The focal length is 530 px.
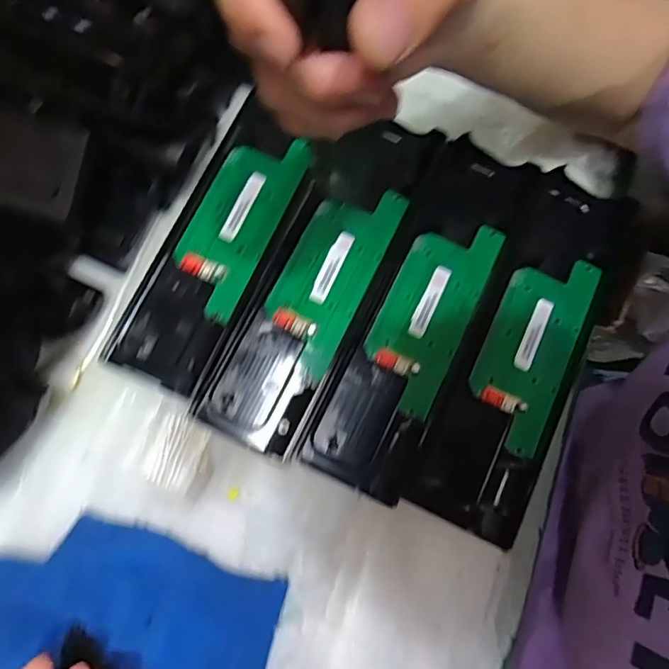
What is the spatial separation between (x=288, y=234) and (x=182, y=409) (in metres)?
0.134

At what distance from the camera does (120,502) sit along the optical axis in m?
0.314

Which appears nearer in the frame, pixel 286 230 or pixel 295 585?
pixel 295 585

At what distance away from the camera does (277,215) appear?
35.3 cm

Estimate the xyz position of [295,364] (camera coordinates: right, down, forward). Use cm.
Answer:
(-2.5, 1.9, 33.4)

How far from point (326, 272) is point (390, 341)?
0.062 m

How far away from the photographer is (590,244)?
36.3cm

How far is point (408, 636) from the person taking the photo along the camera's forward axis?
0.990ft

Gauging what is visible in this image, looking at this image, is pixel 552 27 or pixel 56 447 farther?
pixel 56 447

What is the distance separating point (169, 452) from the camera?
322 millimetres

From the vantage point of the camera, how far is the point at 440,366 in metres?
0.333

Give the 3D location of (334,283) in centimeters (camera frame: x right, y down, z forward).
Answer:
(0.0, -3.3, 34.4)

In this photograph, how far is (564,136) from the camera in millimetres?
378

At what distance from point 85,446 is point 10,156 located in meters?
0.177

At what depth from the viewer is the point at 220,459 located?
321mm

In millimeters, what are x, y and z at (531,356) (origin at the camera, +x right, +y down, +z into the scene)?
(126, 14, 336)

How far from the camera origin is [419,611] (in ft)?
1.003

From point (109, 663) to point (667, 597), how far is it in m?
0.290

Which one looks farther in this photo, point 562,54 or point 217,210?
point 217,210

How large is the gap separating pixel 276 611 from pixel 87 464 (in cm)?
14.3

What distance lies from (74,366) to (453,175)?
28.6 cm
